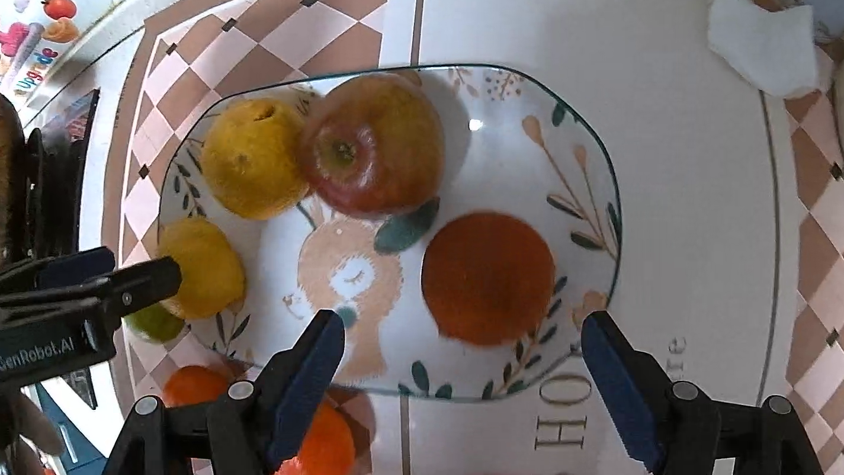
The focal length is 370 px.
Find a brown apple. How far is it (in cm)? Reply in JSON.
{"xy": [373, 140], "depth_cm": 13.0}
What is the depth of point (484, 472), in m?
0.17
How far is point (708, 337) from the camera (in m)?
0.17
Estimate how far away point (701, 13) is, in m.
0.18
